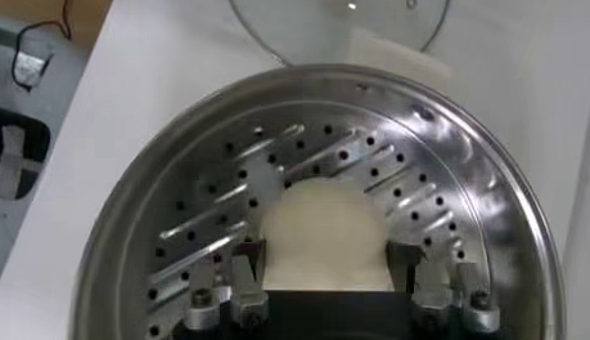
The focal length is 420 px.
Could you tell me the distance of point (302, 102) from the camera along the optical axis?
30.8cm

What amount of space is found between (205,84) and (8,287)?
0.283 metres

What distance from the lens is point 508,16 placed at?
20.35 inches

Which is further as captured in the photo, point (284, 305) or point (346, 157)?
point (346, 157)

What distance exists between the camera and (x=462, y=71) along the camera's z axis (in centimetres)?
50.3

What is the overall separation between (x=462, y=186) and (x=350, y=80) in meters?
0.120

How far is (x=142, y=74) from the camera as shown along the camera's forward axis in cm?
45.9

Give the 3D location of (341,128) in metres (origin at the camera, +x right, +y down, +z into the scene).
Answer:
(0.036, -0.033, 0.327)

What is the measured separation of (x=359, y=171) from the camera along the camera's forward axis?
32.8cm

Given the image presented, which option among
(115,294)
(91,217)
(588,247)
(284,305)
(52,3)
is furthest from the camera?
(52,3)

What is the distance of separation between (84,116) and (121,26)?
0.350 ft

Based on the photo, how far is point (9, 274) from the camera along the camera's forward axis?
0.429 metres

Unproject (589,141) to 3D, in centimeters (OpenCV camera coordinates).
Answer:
(37.5, -3.7, 52.1)

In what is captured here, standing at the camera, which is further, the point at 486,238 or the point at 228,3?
the point at 228,3

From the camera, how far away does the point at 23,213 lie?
2.863 ft

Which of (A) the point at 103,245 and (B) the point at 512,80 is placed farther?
(B) the point at 512,80

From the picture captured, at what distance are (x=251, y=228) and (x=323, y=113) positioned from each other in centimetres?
10.3

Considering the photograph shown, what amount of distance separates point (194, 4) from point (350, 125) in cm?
26.2

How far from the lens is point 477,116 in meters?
0.503

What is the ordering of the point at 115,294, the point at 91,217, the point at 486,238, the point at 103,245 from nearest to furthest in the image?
the point at 103,245 < the point at 115,294 < the point at 486,238 < the point at 91,217

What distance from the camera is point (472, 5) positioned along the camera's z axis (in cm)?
51.1

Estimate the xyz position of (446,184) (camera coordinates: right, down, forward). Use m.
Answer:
(0.116, 0.011, 0.319)

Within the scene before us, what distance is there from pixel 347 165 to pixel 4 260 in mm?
868
